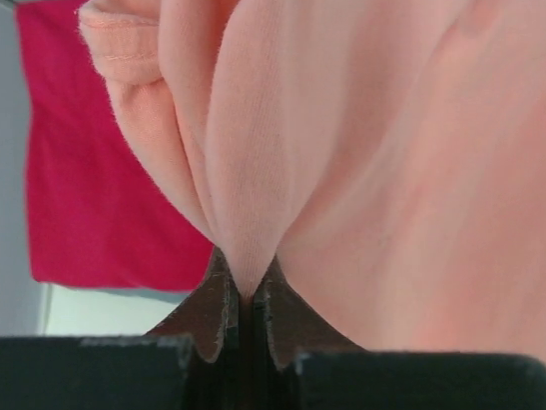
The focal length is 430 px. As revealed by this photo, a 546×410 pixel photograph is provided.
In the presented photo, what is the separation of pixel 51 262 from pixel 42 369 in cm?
32.3

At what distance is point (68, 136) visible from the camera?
31.9 centimetres

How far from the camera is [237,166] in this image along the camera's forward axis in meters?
0.115

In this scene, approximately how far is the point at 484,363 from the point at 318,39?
0.115 metres

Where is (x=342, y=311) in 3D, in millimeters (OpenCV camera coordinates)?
(27, 42, 170)

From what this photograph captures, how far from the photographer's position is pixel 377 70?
15.3cm

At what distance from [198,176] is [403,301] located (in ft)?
0.358

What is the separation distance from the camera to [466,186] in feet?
0.605

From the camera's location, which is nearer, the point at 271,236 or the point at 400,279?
the point at 271,236

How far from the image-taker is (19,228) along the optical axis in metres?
0.431

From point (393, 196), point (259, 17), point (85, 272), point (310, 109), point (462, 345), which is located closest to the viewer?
point (259, 17)

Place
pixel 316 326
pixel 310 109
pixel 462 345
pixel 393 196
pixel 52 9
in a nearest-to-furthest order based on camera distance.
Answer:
pixel 316 326 < pixel 310 109 < pixel 393 196 < pixel 462 345 < pixel 52 9

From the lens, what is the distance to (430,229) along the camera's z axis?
181 mm

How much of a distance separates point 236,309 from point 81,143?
271 millimetres

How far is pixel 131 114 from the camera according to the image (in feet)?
0.406

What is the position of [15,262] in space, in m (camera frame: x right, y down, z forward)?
(-0.265, 0.059, 0.429)

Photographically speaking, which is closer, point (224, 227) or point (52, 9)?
point (224, 227)

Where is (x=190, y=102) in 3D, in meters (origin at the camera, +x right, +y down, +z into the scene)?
(-0.023, -0.028, 0.117)

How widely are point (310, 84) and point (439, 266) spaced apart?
4.04 inches

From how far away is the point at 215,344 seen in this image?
6.9 centimetres

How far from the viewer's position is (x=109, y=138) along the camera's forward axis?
0.309 metres

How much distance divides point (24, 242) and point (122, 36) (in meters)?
0.398

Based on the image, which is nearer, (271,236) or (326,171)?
(271,236)
